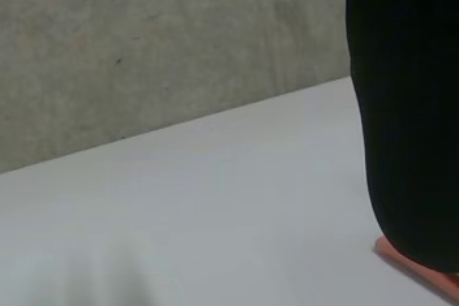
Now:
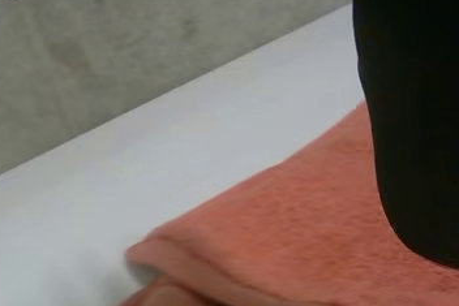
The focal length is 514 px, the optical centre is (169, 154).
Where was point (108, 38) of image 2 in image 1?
[332, 5]
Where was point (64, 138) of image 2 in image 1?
[269, 94]
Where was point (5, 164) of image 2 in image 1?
[213, 107]
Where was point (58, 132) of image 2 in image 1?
[265, 86]
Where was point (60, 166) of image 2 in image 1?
[271, 117]
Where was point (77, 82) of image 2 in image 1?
[293, 43]
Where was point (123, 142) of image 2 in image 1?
[337, 106]
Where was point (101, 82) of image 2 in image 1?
[314, 47]
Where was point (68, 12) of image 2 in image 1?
out of view
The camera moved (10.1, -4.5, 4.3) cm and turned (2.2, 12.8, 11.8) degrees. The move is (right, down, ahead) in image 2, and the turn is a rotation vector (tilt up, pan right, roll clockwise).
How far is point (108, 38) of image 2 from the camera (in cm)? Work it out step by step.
Same point in image 1: (332, 5)
Lens distortion: small
Without the rotation = (332, 5) rotated by (-2.2, -12.8, -11.8) degrees = (182, 14)
Shift in x = 182 - 108 = 74 px
Pixels from centre = 182 - 169 = 13 px
Depth = (focal length * move right - pixels from centre * move ahead) / shift = (514 * 10.1 - 13 * 4.3) / 74 = (5191.4 - 55.9) / 74 = 5135.5 / 74 = 69.4 cm
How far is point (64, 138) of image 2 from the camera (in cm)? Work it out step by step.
Same point in image 1: (269, 94)
Lens distortion: small
Without the rotation = (269, 94) rotated by (-2.2, -12.8, -11.8) degrees = (142, 108)
Shift in x = 142 - 64 = 78 px
Pixels from centre = 142 - 169 = -27 px
Depth = (focal length * move right - pixels from centre * move ahead) / shift = (514 * 10.1 - (-27) * 4.3) / 78 = (5191.4 - (-116.1)) / 78 = 5307.5 / 78 = 68.0 cm
